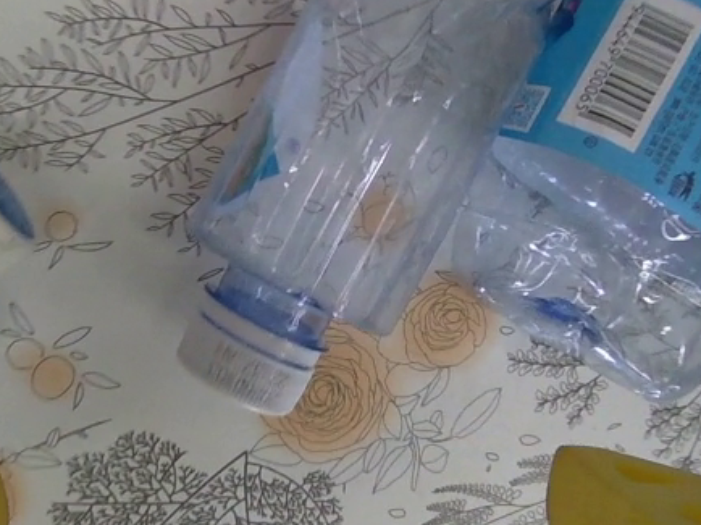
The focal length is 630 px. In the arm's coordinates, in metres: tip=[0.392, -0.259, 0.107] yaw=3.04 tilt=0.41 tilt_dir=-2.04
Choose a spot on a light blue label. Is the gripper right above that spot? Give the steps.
Light blue label: pixel (650, 84)
Spot straight below the gripper: (238, 397)
Error right in the image ~ 0.096 m
Error up in the image ~ 0.068 m
Image right, in the arm's axes = (cos(yaw), sin(yaw)) = (cos(3.04), sin(3.04)) = (-0.995, 0.101)
Image up, in the arm's axes = (-sin(yaw), cos(yaw)) = (-0.101, -0.995)
Move = error right * image right + error up * image up = 0.096 * (-0.995, 0.101) + 0.068 * (-0.101, -0.995) = (-0.102, -0.058) m
Goal = tip + move = (0.392, -0.259) + (-0.102, -0.058) = (0.290, -0.317) m
Length of the move = sqrt((-0.102)**2 + (-0.058)**2) = 0.117 m
Lined up (within 0.02 m)? 0.117 >= 0.02, so no
